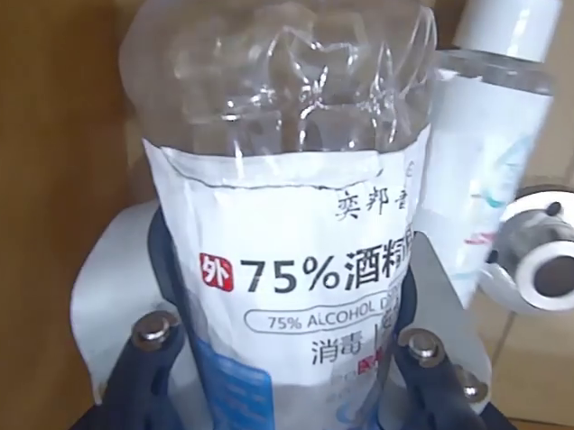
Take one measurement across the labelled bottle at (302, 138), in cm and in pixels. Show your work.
True span ≈ 5.3 cm
Endpoints: (142, 126), (425, 148)
Span in pixels = √((425 − 142)² + (148 − 126)²) = 284 px
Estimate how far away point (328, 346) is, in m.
0.092
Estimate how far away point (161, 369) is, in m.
0.087
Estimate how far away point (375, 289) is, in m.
0.091
